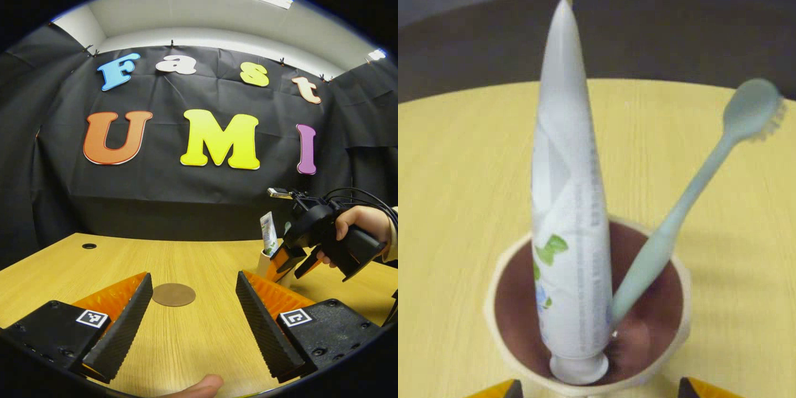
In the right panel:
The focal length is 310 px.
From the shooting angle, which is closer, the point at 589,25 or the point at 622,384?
the point at 622,384

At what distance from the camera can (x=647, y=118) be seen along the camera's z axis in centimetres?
34.9

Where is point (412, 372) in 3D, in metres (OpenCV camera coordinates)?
(-0.139, 0.137, 0.157)

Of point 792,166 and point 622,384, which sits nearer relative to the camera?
point 622,384

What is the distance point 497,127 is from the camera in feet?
1.16

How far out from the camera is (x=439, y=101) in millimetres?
435

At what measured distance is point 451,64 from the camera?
0.41 metres

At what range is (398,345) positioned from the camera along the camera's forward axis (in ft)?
0.56

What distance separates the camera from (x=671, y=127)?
13.20 inches

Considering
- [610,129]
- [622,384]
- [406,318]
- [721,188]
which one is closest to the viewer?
[622,384]

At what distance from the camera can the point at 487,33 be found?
375 millimetres

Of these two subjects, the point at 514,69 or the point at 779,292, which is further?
the point at 514,69

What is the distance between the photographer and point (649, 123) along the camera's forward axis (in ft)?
1.12

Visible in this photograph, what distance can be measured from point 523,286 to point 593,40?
408 millimetres

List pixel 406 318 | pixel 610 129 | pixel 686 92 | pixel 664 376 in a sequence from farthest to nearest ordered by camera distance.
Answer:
pixel 686 92 > pixel 610 129 > pixel 406 318 > pixel 664 376

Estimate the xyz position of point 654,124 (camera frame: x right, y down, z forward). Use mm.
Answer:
(65, -100, 340)

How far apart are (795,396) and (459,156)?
40.6 cm

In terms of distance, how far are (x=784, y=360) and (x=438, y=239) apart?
0.30 metres

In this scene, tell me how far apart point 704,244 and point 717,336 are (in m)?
0.08

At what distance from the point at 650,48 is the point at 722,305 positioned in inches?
15.50

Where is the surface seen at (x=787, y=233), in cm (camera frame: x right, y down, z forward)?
(16.8, 2.7, 22.8)

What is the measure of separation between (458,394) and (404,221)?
0.632 ft

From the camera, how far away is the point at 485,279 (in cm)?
21.1
